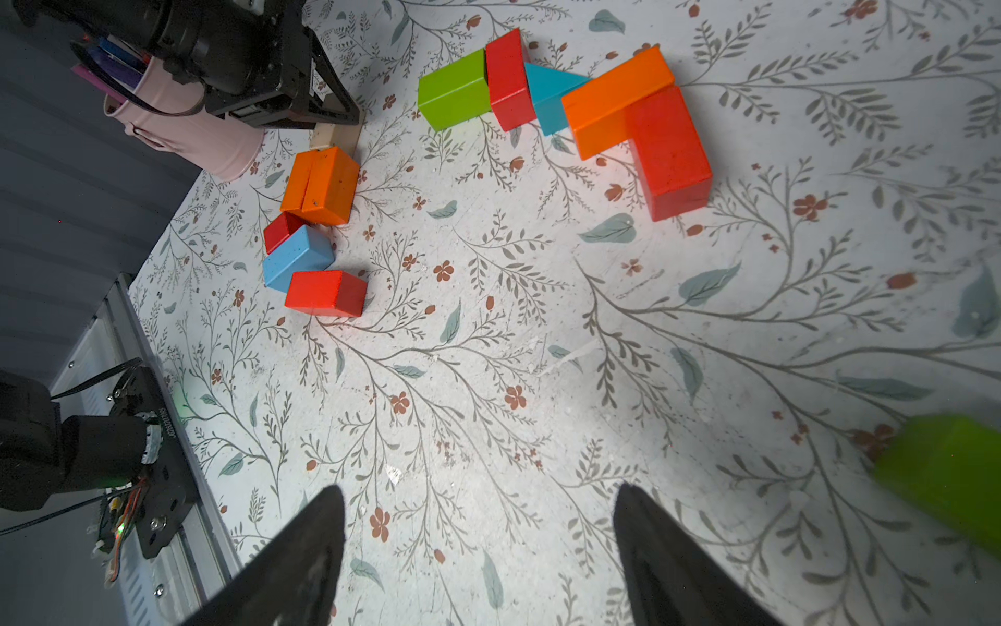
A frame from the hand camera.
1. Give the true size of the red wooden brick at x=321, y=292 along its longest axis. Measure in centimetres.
I'd guess 6.4 cm.
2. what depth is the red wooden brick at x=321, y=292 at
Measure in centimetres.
Estimated at 27.6 cm.
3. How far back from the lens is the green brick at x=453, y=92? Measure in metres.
About 0.274 m.
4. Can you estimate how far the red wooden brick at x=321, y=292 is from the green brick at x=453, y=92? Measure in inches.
Just about 7.0 in.
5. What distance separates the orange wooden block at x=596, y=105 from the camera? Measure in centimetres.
It's about 21.5 cm away.
